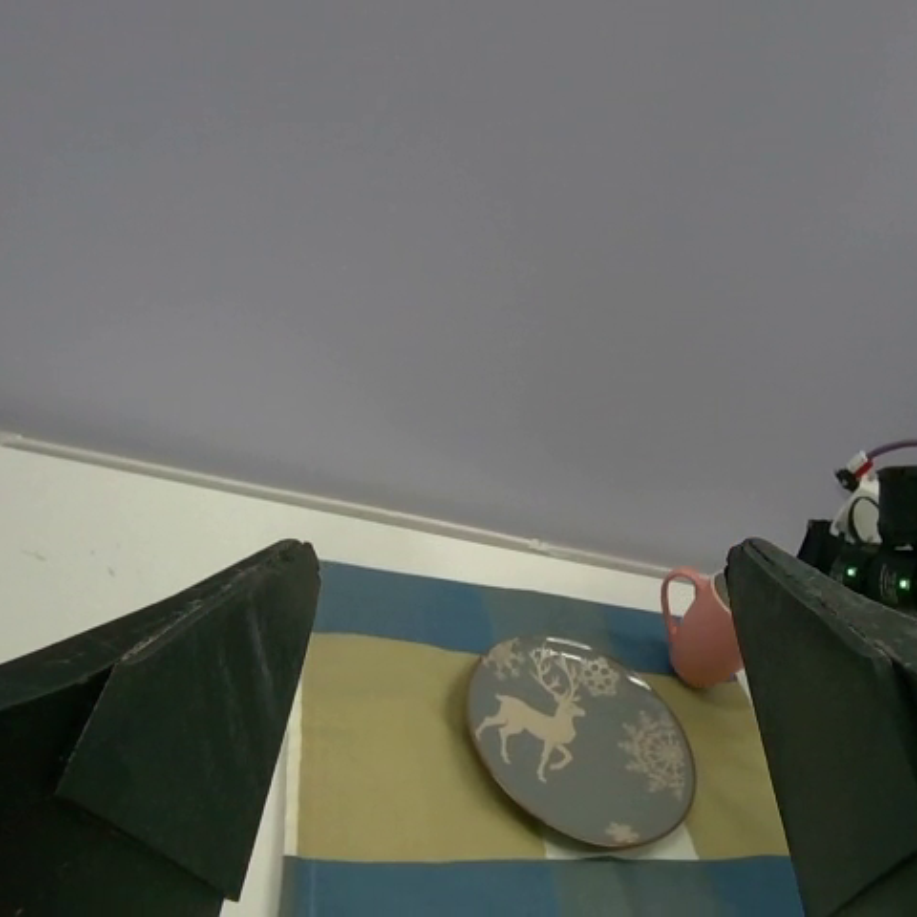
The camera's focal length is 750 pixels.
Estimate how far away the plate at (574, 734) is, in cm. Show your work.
Physical span: about 20.9 cm
Opposite edges: (472, 676), (688, 809)
Span in the image = sqrt((688 - 472)^2 + (809 - 676)^2) = 254 px
Depth = focal length * physical span / span in the image = 750 * 20.9 / 254 = 61.7 cm
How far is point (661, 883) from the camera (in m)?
0.555
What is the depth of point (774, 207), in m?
0.712
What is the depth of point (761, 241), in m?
0.731
